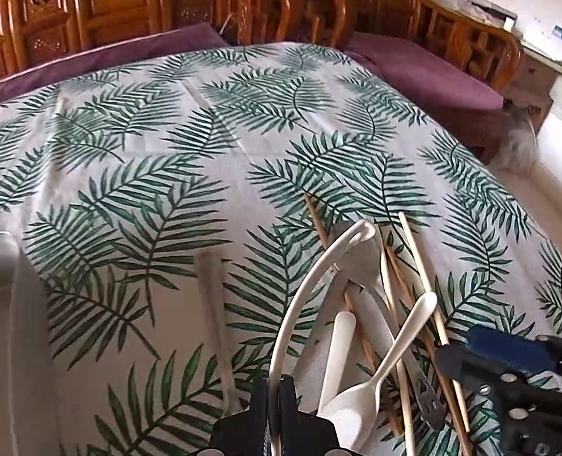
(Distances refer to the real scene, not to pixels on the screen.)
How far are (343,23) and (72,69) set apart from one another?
69.4cm

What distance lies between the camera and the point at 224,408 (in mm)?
182

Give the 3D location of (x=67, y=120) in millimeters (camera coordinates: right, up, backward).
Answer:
(-262, 148, -387)

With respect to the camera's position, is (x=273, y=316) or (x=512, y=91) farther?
(x=512, y=91)

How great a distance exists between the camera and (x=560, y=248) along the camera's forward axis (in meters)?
1.17

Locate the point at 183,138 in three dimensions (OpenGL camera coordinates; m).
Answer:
(-0.100, 0.097, -0.365)

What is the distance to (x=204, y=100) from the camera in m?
0.43

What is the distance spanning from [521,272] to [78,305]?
0.38 metres

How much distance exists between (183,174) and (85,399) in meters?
0.21

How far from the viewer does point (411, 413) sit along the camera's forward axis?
0.19 m

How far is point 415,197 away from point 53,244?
1.081 feet

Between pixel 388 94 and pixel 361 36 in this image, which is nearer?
pixel 388 94

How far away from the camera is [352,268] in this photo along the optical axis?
259mm

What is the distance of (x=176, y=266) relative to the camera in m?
0.25

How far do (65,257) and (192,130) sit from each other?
0.20 metres

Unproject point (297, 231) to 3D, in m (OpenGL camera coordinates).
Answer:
(0.013, -0.002, -0.285)

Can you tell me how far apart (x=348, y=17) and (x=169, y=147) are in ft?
1.85

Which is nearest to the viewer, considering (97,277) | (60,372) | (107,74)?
(60,372)

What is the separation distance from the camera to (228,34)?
0.96 m

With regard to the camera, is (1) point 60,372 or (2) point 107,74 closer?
(1) point 60,372

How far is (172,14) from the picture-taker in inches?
39.61

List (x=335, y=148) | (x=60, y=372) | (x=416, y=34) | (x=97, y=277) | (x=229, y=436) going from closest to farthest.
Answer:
(x=229, y=436) < (x=60, y=372) < (x=97, y=277) < (x=335, y=148) < (x=416, y=34)

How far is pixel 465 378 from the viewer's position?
155 millimetres
